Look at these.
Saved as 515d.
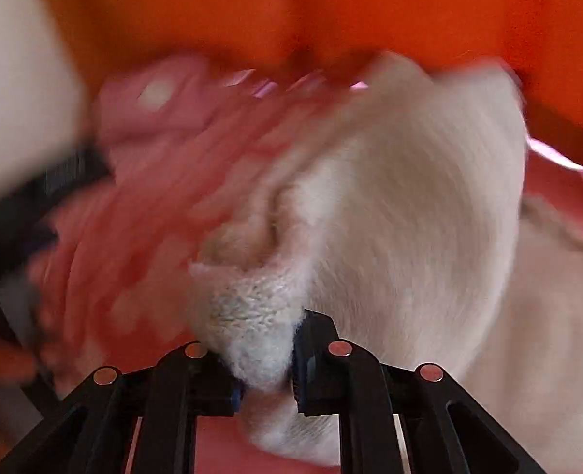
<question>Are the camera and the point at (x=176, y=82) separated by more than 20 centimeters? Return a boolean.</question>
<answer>True</answer>
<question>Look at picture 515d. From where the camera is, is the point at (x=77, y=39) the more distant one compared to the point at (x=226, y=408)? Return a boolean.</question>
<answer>True</answer>
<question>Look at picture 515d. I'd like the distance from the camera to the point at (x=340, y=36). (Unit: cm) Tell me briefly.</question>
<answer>Estimated at 36.9 centimeters.</answer>
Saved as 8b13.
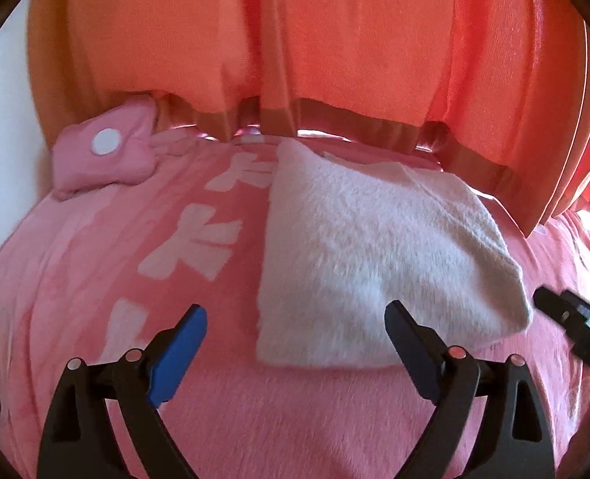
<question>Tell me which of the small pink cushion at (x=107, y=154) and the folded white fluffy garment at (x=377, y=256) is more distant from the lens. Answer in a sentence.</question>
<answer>It would be the small pink cushion.</answer>
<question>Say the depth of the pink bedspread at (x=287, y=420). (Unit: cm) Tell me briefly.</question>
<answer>Approximately 12.8 centimeters.</answer>
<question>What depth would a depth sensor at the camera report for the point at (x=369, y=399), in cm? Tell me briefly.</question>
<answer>13.9 centimeters, roughly.</answer>
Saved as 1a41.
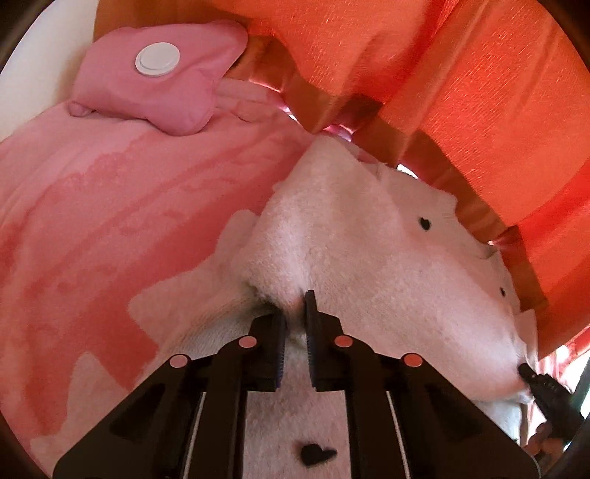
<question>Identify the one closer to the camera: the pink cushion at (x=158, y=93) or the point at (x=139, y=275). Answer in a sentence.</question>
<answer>The point at (x=139, y=275) is closest.</answer>
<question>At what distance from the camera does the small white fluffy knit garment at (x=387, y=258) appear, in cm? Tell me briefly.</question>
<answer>Estimated at 15.9 centimeters.</answer>
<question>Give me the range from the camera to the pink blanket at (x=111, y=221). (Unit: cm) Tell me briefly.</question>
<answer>11.2 centimeters or so.</answer>
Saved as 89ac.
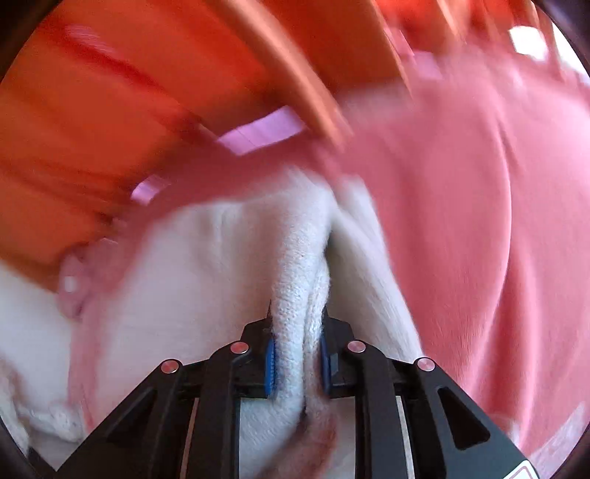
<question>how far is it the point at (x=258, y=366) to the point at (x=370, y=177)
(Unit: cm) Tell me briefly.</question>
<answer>Straight line: 20.4 centimeters.</answer>
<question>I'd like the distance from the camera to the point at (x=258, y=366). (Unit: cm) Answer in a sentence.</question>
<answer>It's roughly 7.2 centimeters from the lens.</answer>
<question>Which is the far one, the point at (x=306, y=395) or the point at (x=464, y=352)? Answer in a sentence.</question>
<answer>The more distant is the point at (x=464, y=352).</answer>
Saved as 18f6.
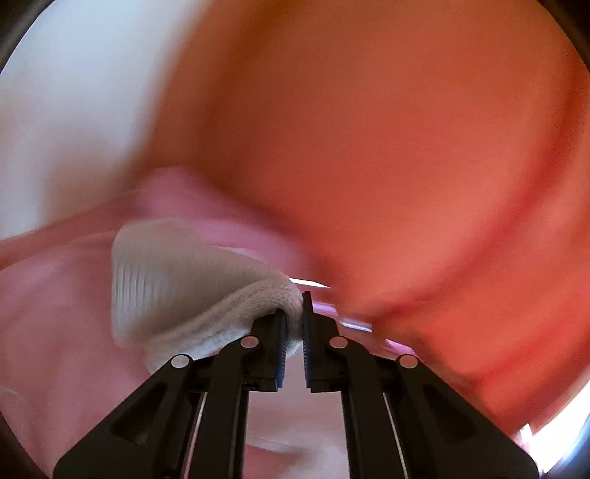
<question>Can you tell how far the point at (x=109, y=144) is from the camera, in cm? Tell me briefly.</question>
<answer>23.2 centimeters or so.</answer>
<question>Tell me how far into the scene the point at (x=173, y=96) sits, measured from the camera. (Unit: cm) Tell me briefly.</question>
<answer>Close to 24.3 centimeters.</answer>
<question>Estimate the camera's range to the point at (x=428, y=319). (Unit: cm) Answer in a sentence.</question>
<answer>I'd say 28.8 centimeters.</answer>
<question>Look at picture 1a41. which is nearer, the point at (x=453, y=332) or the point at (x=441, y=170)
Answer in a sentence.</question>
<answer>The point at (x=453, y=332) is nearer.</answer>
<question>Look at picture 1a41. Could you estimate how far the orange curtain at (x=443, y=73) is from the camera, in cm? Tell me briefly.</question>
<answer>Approximately 14.3 centimeters.</answer>
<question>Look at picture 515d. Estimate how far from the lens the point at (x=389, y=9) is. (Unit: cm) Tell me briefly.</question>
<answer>30.5 centimeters, roughly.</answer>
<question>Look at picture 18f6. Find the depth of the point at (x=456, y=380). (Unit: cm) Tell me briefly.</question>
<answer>Estimated at 32.5 centimeters.</answer>
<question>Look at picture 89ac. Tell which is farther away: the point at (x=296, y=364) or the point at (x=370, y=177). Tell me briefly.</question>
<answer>the point at (x=370, y=177)</answer>
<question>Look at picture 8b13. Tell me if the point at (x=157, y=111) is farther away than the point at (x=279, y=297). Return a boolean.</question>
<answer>True</answer>
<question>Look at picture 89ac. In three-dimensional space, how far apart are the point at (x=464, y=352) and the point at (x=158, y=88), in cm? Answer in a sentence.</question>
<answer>It comes to 47.5 centimeters.</answer>
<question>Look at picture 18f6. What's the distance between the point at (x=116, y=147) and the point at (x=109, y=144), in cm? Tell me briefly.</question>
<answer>roughly 1.3 centimeters</answer>
